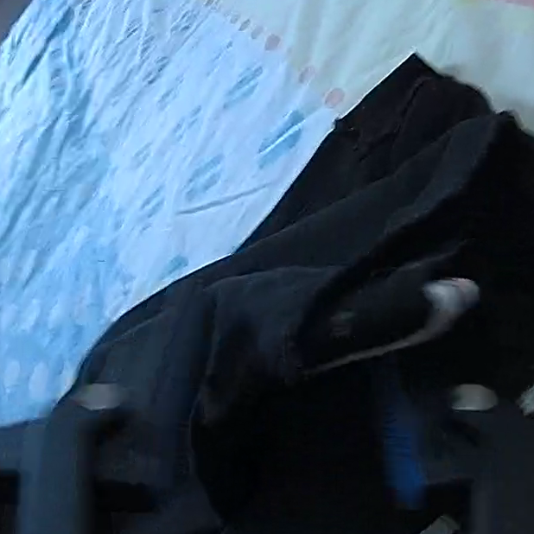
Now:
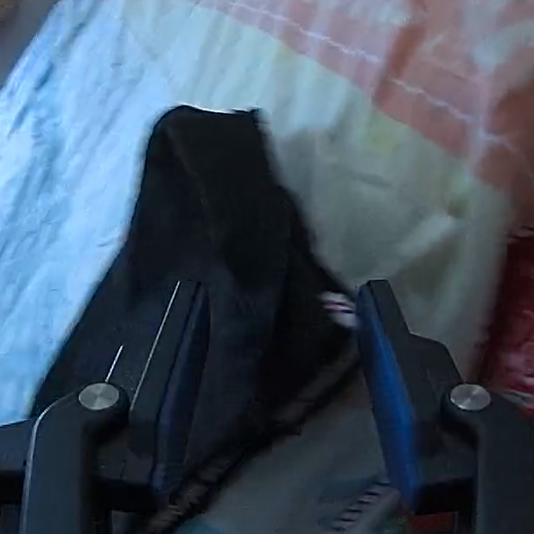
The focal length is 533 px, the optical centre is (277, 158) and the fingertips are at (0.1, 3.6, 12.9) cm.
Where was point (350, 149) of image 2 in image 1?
out of view
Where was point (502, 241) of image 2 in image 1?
out of view
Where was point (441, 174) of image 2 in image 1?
out of view
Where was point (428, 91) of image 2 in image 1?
out of view
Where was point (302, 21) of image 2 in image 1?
out of view
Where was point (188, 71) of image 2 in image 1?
[284, 15]
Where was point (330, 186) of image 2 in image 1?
out of view
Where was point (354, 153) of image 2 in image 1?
out of view
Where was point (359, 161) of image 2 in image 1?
out of view
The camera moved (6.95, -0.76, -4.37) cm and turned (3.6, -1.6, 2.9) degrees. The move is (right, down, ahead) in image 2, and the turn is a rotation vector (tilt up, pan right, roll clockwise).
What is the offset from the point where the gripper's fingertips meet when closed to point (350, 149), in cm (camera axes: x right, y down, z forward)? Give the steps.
Match in image 1: out of view, so can't triangulate
Depth by eye ≈ 14.5 cm
Right of the camera = (x − centre x) × depth ÷ focal length = (350 − 277) × 14.5 ÷ 533 = 2.0 cm
Down from the camera = (y − centre y) × depth ÷ focal length = (149 − 158) × 14.5 ÷ 533 = -0.2 cm
Offset = (right, down, depth) − fingertips = (2.0, -0.2, 14.5) − (0.1, 3.6, 12.9) = (1.9, -3.8, 1.6) cm
Between the fingers? no
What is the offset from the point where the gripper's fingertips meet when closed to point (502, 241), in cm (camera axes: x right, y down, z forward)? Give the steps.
Match in image 1: out of view, so can't triangulate
Depth by eye ≈ 11.4 cm
Right of the camera ≈ 5.2 cm
Down from the camera ≈ 1.9 cm
Offset = (right, down, depth) − fingertips = (5.2, 1.9, 11.4) − (0.1, 3.6, 12.9) = (5.1, -1.7, -1.5) cm
Between the fingers? no
